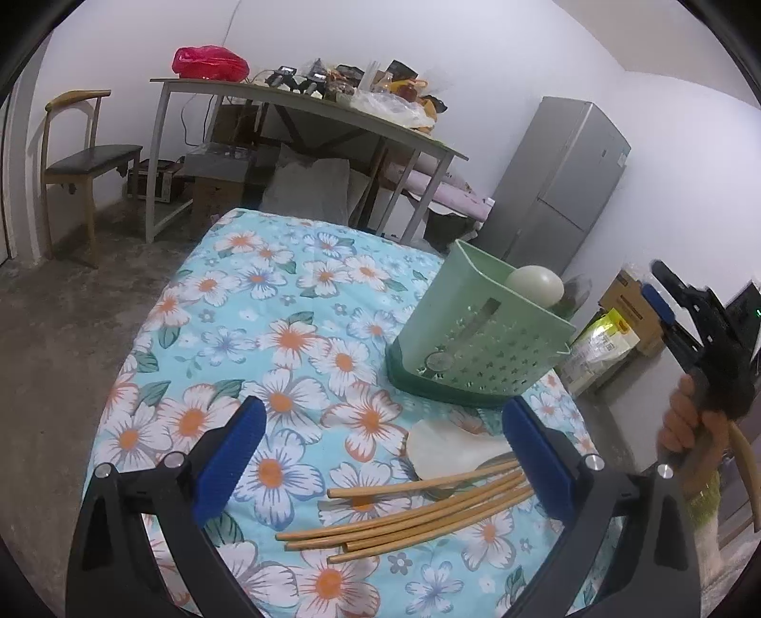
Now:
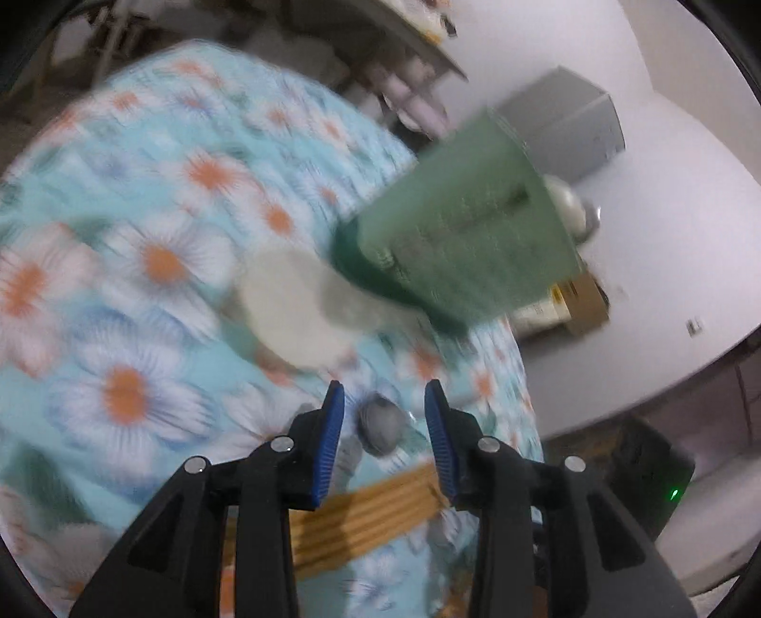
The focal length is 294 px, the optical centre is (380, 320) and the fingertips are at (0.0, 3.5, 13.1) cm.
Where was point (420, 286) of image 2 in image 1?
[455, 381]
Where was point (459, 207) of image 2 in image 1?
[456, 326]
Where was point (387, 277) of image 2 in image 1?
[429, 381]
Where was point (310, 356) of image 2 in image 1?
[383, 442]
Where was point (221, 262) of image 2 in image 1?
[315, 395]
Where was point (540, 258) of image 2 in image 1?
[535, 335]
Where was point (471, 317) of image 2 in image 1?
[509, 389]
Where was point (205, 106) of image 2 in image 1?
[267, 279]
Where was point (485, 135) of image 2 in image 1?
[456, 270]
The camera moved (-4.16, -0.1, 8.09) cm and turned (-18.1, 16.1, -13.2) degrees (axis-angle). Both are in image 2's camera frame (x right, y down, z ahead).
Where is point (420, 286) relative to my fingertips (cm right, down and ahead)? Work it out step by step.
Same point in image 1: (455, 381)
Lens distortion: small
Corrected for the turn = (455, 381) rotated by (18.1, -16.1, 13.2) degrees = (366, 292)
Shift in x = 366 - 420 = -54 px
Pixels from centre = 366 - 380 = -14 px
Depth = (focal length * move right - pixels from centre * move ahead) / shift = (294 * (-4.16) - (-14) * 8.09) / (-54) = (-1223.04 - (-113.26)) / (-54) = -1109.78 / (-54) = 20.6 cm
Right of the camera = (x - centre x) * depth / focal length = (420 - 380) * 20.6 / 294 = 2.8 cm
Down from the camera = (y - centre y) * depth / focal length = (286 - 320) * 20.6 / 294 = -2.4 cm
Offset = (right, down, depth) - fingertips = (2.8, -2.4, 20.6) - (0.0, 3.5, 13.1) = (2.8, -5.9, 7.5) cm
Between the fingers? no
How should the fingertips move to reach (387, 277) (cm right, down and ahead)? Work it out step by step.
Same point in image 1: (429, 381)
Lens distortion: small
Corrected for the turn = (429, 381) rotated by (18.1, -16.1, 13.2) degrees = (341, 287)
Shift in x = 341 - 387 = -46 px
Pixels from centre = 341 - 380 = -39 px
Depth = (focal length * move right - pixels from centre * move ahead) / shift = (294 * (-4.16) - (-39) * 8.09) / (-46) = (-1223.04 - (-315.51)) / (-46) = -907.53 / (-46) = 19.7 cm
Right of the camera = (x - centre x) * depth / focal length = (387 - 380) * 19.7 / 294 = 0.5 cm
Down from the camera = (y - centre y) * depth / focal length = (277 - 320) * 19.7 / 294 = -2.9 cm
Offset = (right, down, depth) - fingertips = (0.5, -2.9, 19.7) - (0.0, 3.5, 13.1) = (0.5, -6.4, 6.6) cm
Between the fingers? no
